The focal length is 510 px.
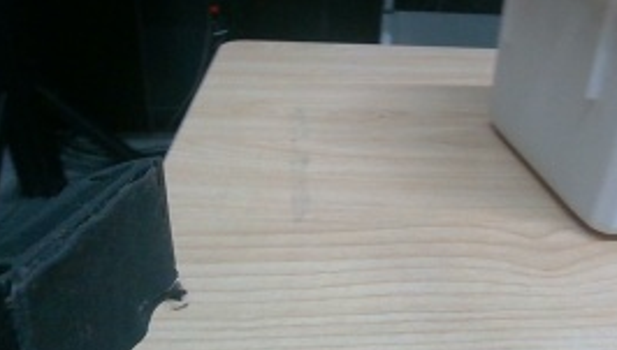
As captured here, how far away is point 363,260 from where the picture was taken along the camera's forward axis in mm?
234

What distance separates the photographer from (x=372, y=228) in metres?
0.256

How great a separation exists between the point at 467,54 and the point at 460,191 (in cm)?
31.2

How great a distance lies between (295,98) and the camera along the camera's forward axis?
1.365ft

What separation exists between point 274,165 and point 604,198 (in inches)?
7.30

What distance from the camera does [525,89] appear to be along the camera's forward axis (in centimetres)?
30.4

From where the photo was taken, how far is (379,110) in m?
0.396

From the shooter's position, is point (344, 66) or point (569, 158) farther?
point (344, 66)

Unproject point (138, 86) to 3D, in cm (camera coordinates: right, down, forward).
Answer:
(-50.8, -26.7, 157.8)

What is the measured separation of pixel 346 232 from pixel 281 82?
0.753 ft

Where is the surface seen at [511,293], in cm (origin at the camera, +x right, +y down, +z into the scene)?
(8.9, 5.2, 21.3)

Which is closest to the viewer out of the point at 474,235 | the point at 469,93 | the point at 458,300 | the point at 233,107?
the point at 458,300

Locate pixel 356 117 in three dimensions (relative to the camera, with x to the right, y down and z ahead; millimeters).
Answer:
(37, -44, 383)

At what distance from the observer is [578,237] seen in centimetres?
24.8

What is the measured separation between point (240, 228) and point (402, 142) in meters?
0.142

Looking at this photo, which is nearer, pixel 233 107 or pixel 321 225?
pixel 321 225

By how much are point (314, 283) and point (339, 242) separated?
0.107 ft

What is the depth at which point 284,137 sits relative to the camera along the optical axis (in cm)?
35.1

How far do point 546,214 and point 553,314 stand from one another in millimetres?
80

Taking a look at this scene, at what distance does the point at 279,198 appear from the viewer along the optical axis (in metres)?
0.281

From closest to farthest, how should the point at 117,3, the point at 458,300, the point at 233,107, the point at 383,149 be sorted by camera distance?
the point at 458,300 → the point at 383,149 → the point at 233,107 → the point at 117,3

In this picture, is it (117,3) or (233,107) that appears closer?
(233,107)

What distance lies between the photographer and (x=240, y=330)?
7.78 inches
